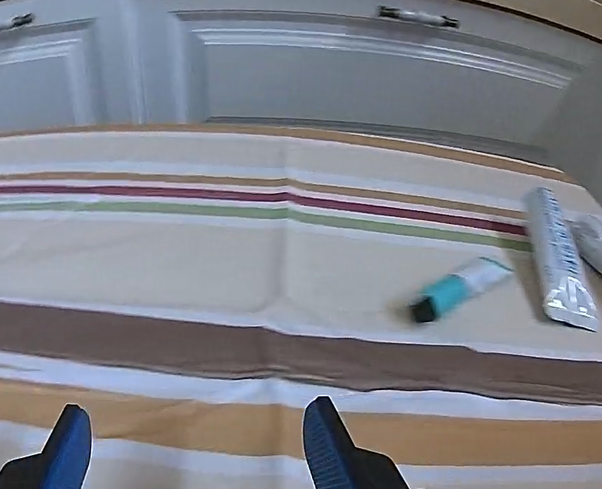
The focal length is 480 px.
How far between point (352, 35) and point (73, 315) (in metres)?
0.572

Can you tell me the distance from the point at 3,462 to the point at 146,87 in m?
0.609

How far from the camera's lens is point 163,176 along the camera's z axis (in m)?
0.320

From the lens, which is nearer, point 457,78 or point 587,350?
point 587,350

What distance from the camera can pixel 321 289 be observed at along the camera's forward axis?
0.240 meters

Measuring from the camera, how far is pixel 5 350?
0.180 metres

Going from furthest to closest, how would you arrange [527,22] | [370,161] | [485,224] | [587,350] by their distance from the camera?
[527,22] > [370,161] > [485,224] > [587,350]

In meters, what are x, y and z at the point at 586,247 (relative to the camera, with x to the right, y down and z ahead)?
(0.204, -0.004, 0.290)

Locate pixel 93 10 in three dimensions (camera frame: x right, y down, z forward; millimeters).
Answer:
(-264, -332, 550)

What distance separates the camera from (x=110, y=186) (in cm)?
30.5

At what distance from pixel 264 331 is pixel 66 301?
9.9 centimetres

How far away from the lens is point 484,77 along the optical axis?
26.85 inches

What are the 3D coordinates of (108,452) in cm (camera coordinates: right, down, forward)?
(-6.8, 7.6, 15.0)

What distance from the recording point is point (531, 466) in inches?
6.51

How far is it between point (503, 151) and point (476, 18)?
238 mm

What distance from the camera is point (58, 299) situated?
21.1cm

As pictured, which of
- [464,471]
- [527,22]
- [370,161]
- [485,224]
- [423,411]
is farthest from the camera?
[527,22]

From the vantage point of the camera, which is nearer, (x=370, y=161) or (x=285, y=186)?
(x=285, y=186)

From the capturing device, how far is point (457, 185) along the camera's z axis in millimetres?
359

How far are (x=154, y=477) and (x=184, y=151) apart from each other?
0.265 metres

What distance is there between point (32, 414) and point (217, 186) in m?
0.197

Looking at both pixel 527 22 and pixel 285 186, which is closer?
pixel 285 186

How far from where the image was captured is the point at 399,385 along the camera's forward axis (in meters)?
0.194
